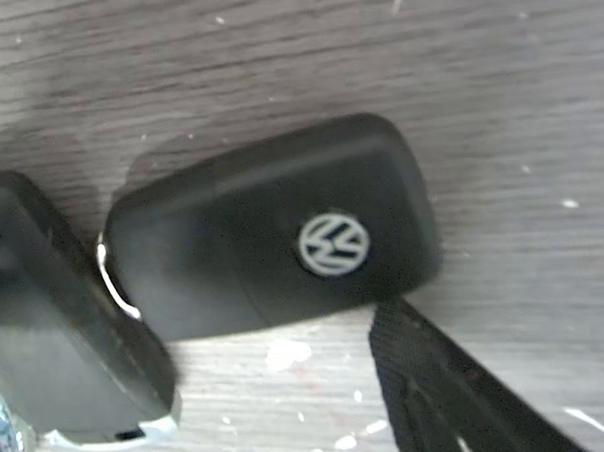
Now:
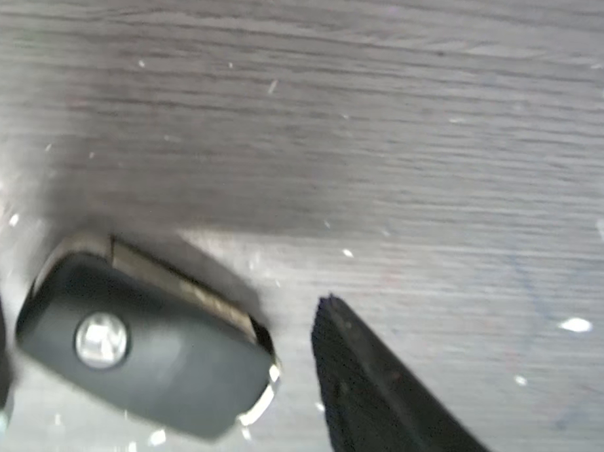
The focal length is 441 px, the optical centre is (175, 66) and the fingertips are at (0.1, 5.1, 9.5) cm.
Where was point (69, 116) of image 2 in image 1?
[156, 98]
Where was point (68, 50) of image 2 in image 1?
[137, 27]
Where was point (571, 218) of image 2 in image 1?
out of view
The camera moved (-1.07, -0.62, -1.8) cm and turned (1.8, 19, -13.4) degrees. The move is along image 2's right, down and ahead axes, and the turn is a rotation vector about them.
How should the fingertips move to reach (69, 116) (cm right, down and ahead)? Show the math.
Same point in image 1: (156, 98)
Lens distortion: small
Without the rotation = (156, 98) rotated by (-1.8, -19, 13.4) degrees = (-7, 91)
Parallax in x = -7 - 69 = -76 px
Pixels from centre = -7 - 175 = -182 px
Depth = (focal length × move right - pixels from centre × move ahead) / parallax = (441 × (-1.07) - (-182) × (-1.8)) / (-76) = (-471.87 - 327.6) / (-76) = -799.47 / (-76) = 10.5 cm
Right of the camera = (x - centre x) × depth / focal length = (69 - 175) × 10.5 / 441 = -2.5 cm
Down from the camera = (y - centre y) × depth / focal length = (116 - 66) × 10.5 / 441 = 1.2 cm
From the fingertips = (right, down, depth) - fingertips = (-2.5, 1.2, 10.5) - (0.1, 5.1, 9.5) = (-2.6, -3.9, 1.0) cm
Between the fingers? no
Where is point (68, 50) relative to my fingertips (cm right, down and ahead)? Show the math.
Same point in image 1: (137, 27)
Lens distortion: small
Without the rotation = (137, 27) rotated by (-1.8, -19, 13.4) degrees = (-9, 12)
Parallax in x = -9 - 68 = -77 px
Pixels from centre = -9 - 175 = -184 px
Depth = (focal length × move right - pixels from centre × move ahead) / parallax = (441 × (-1.07) - (-184) × (-1.8)) / (-77) = (-471.87 - 331.2) / (-77) = -803.07 / (-77) = 10.4 cm
Right of the camera = (x - centre x) × depth / focal length = (68 - 175) × 10.4 / 441 = -2.5 cm
Down from the camera = (y - centre y) × depth / focal length = (50 - 66) × 10.4 / 441 = -0.4 cm
From the fingertips = (right, down, depth) - fingertips = (-2.5, -0.4, 10.4) - (0.1, 5.1, 9.5) = (-2.6, -5.5, 0.9) cm
Between the fingers? no
